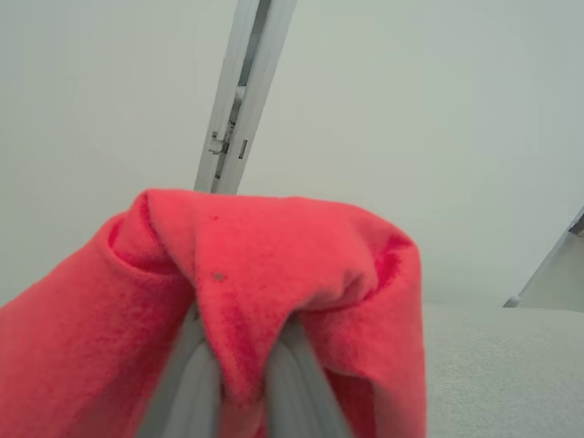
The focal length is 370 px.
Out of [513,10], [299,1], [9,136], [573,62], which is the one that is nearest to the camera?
[9,136]

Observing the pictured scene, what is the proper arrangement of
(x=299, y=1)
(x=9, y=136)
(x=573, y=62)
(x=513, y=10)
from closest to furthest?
(x=9, y=136), (x=299, y=1), (x=513, y=10), (x=573, y=62)

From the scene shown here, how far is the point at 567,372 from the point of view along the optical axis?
57.2 cm

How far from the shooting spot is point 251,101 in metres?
0.615

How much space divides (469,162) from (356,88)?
32.9 centimetres

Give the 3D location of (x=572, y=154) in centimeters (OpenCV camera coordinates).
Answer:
(63.3, -14.4, 95.0)

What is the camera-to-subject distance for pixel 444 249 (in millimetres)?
958

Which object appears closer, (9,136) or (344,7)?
(9,136)

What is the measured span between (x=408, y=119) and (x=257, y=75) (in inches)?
12.06

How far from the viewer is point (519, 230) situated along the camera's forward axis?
1.026 metres

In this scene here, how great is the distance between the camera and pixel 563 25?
2.493 ft

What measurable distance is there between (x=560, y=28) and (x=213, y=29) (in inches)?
25.23

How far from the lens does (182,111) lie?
1.896ft

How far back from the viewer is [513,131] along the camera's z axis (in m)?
0.847

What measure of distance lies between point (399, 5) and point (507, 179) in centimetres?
48.7

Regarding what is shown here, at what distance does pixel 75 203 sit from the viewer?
570 millimetres

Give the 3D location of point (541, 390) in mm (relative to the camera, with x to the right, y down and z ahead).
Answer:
(312, 218, 507)

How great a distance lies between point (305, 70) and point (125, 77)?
0.284 metres

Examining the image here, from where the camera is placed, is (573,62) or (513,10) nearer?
(513,10)

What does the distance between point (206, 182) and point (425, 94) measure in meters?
0.426

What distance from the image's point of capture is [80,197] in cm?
57.0

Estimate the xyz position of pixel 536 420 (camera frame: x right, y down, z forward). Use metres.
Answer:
(0.273, 0.227, 0.447)
